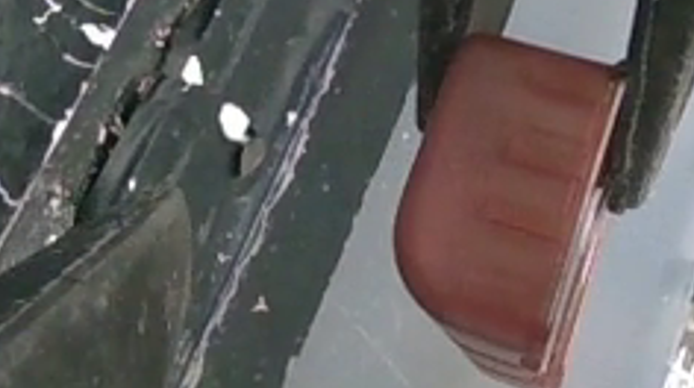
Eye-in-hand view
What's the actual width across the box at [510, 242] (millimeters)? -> 25 millimeters
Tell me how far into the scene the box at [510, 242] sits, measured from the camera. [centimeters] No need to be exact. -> 14 centimeters
